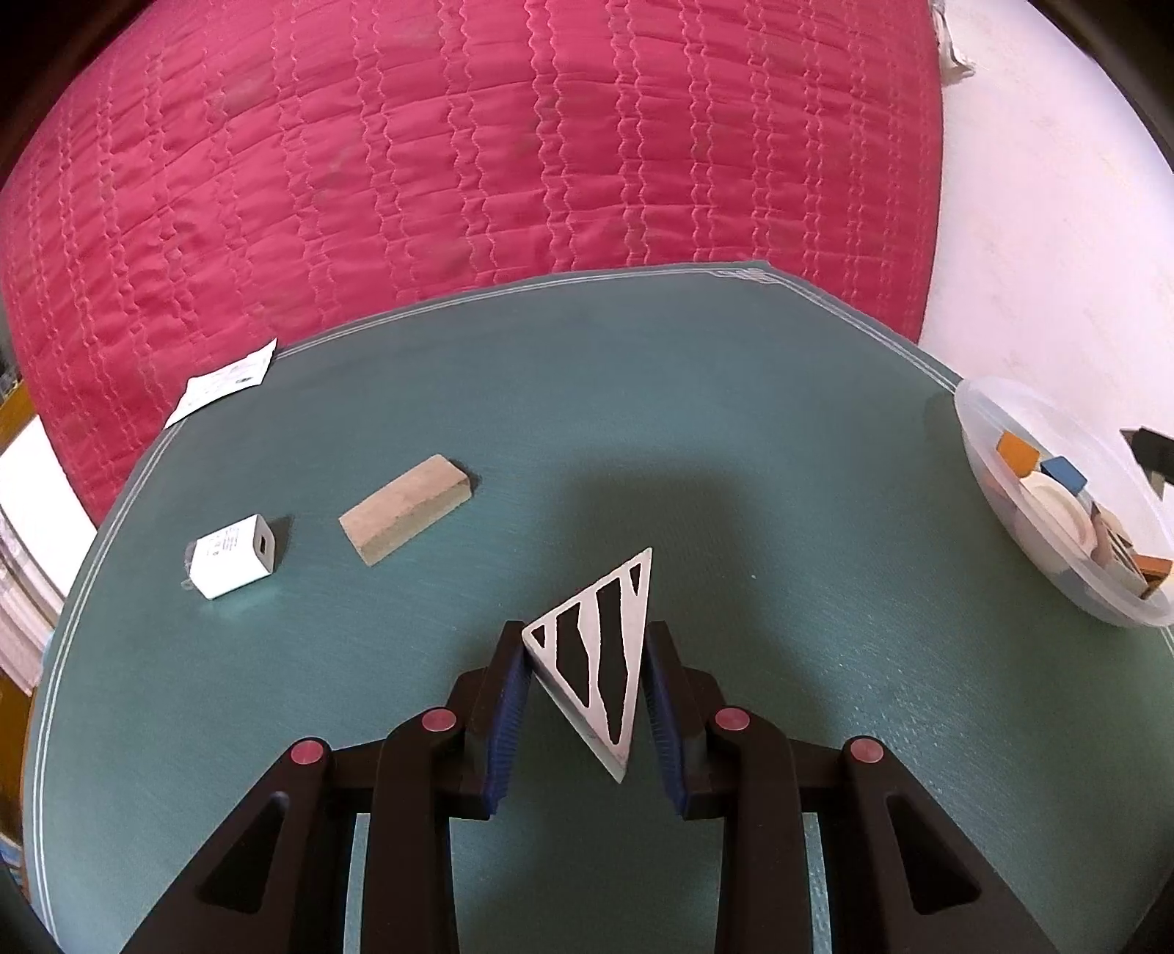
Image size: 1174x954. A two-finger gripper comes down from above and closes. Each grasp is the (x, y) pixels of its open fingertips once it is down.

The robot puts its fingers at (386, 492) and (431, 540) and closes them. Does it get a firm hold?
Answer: Yes

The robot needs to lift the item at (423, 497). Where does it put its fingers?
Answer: [[383, 481], [462, 539]]

